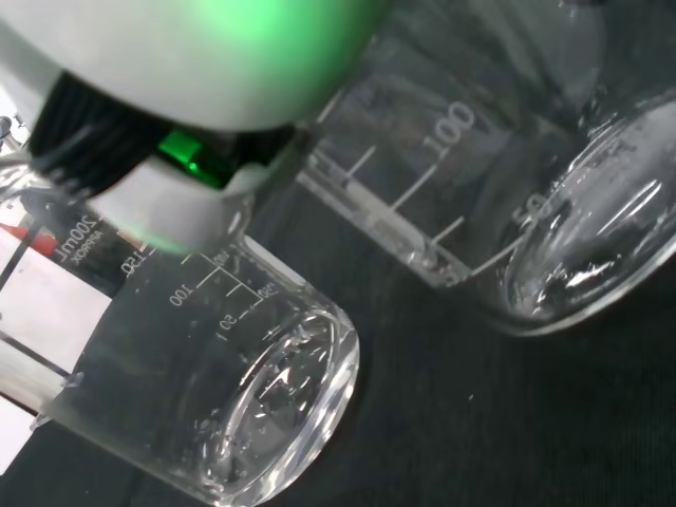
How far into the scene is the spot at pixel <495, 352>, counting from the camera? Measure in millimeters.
134 millimeters
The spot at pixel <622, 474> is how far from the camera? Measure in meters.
0.097 meters
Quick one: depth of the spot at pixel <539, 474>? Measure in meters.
0.108 meters
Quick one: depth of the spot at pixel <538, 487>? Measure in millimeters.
106 millimeters
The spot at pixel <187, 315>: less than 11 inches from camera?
yes
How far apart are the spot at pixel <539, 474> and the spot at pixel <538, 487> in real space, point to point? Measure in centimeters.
0.2 centimeters
